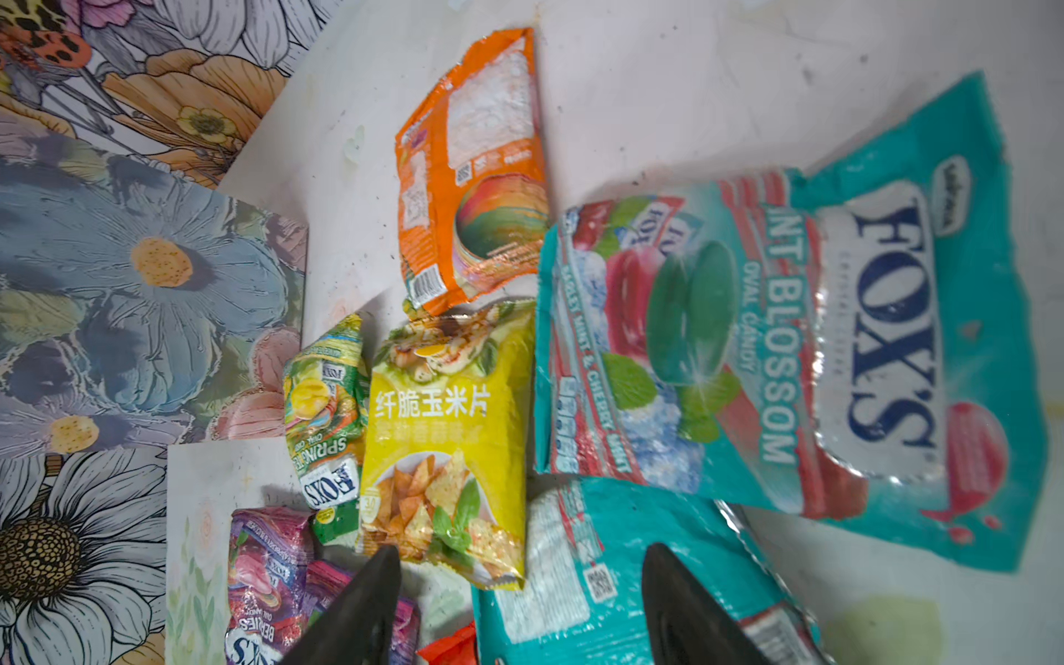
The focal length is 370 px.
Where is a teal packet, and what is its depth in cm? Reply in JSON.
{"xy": [574, 617], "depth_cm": 16.5}
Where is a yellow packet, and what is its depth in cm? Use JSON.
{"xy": [452, 366], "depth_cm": 21.9}
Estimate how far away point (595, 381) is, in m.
0.159
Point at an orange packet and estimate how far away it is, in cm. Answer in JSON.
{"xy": [474, 215], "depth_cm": 21.8}
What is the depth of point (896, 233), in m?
0.119
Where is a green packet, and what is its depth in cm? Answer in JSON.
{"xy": [327, 379], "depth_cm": 29.2}
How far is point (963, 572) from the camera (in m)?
0.123
